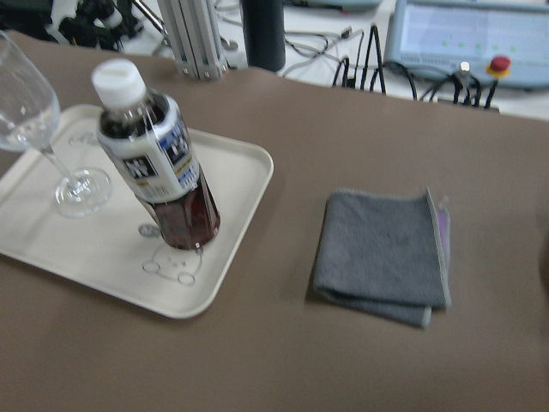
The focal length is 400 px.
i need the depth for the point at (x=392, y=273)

Roughly 42.0 cm.

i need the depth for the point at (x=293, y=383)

Roughly 36.8 cm.

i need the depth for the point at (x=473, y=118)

Roughly 56.3 cm.

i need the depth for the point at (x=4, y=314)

Roughly 42.6 cm.

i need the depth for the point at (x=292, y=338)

Roughly 39.3 cm.

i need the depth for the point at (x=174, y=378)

Roughly 37.7 cm.

